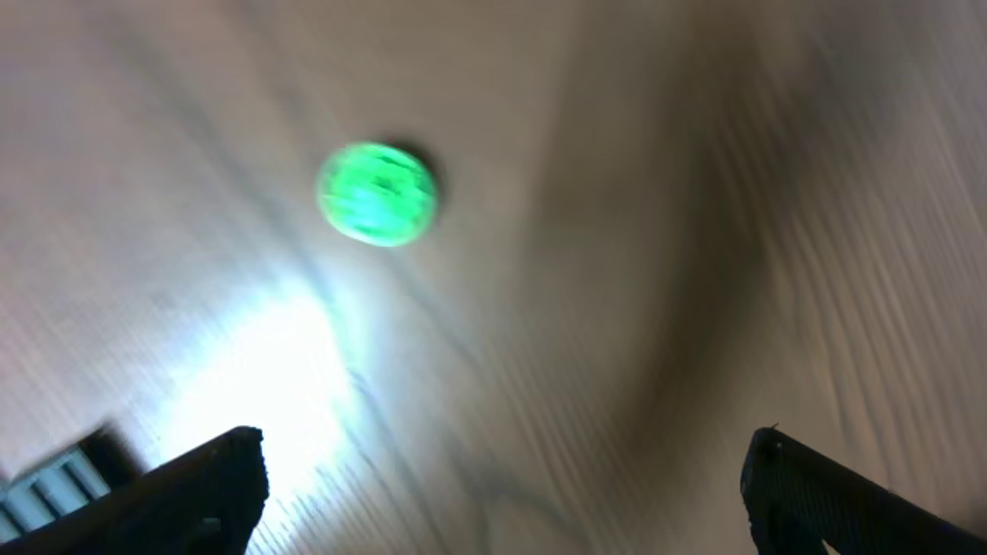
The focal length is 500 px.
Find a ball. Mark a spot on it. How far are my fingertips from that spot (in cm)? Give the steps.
Where the fingertips would meet: at (491, 455), depth ≈ 9.5 cm
Ball: at (378, 196), depth ≈ 26.0 cm
Forward = object depth - fingertip depth = 26.0 - 9.5 = 16.5 cm
Right of the fingertips ≈ -6.0 cm
Down from the fingertips ≈ -7.6 cm
Distance = √(forward² + right² + down²) = √(16.5² + (-6.0)² + (-7.6)²) = 19.1 cm
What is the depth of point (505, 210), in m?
0.293
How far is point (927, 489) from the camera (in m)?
0.337
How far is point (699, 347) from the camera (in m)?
0.312
